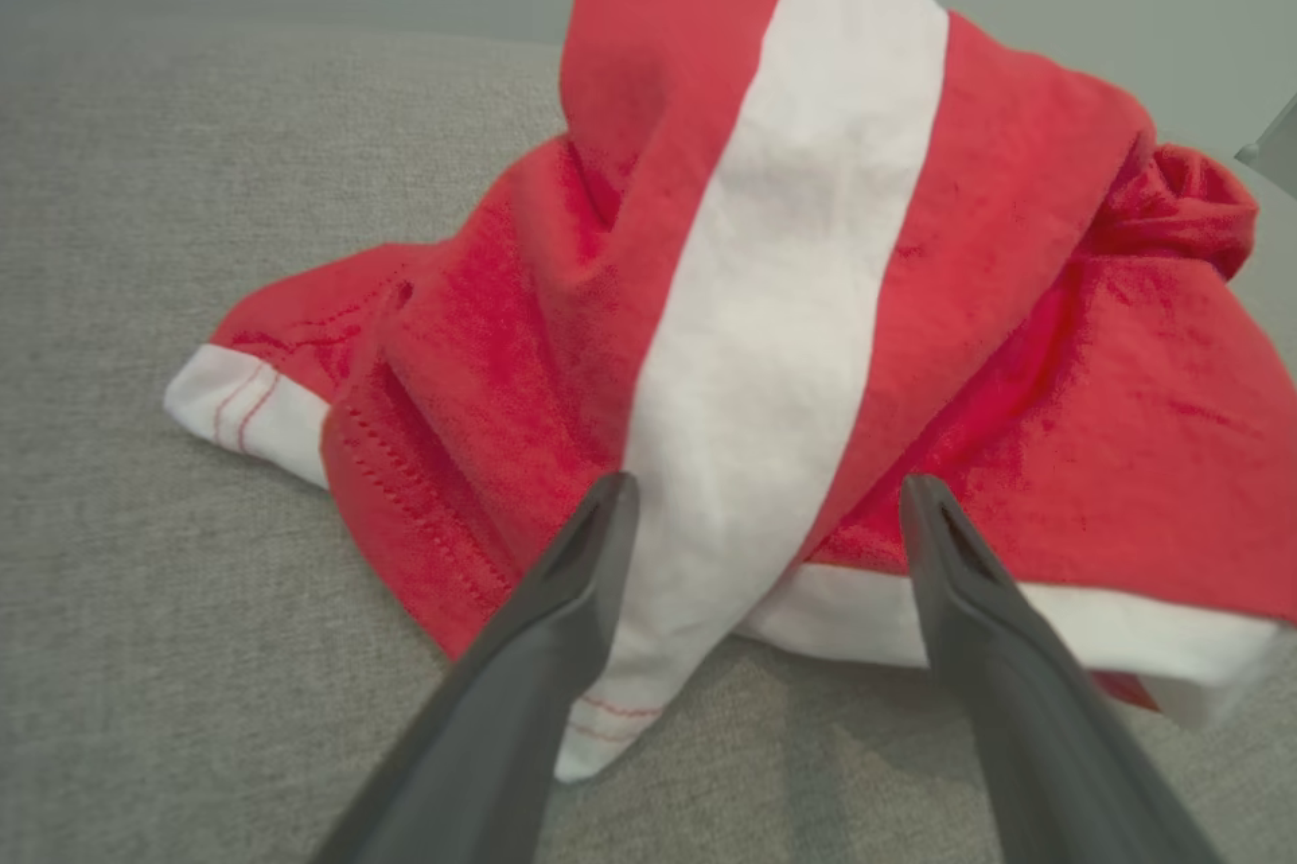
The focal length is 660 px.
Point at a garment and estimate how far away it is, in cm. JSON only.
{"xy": [852, 263], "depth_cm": 11.6}
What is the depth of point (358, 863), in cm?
5.4
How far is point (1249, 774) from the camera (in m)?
0.159
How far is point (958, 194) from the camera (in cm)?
12.5
